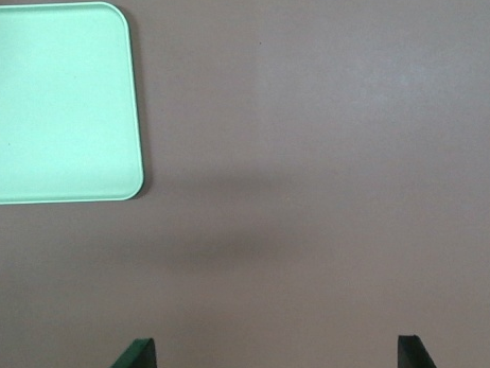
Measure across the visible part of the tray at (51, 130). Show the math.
Physical span ≈ 26.9 cm
Edge pixels: (46, 5), (53, 202)
Span in pixels = √((53 − 46)² + (202 − 5)²) = 197 px
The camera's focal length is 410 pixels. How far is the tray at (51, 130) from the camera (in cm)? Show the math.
Distance from the camera = focal length × physical span / span in pixels = 410 × 26.9 / 197 = 56.0 cm
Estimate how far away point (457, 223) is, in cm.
58.5
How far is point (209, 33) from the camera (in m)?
0.548
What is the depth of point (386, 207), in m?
0.584
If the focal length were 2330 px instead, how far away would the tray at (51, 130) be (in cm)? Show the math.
Distance from the camera = focal length × physical span / span in pixels = 2330 × 26.9 / 197 = 318.2 cm
